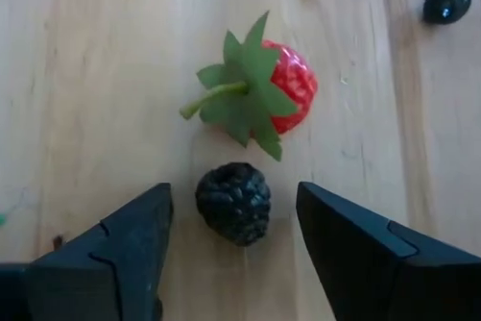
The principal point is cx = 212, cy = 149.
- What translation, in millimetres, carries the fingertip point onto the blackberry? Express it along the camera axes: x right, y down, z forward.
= (-3, -2, -14)
